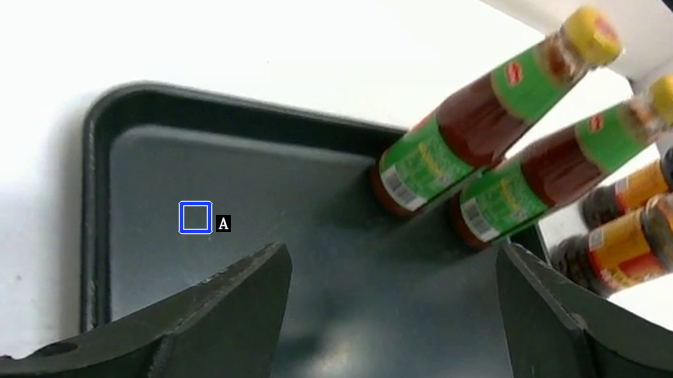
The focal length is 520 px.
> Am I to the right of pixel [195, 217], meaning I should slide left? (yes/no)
yes
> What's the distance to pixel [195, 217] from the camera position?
about 11.4 inches
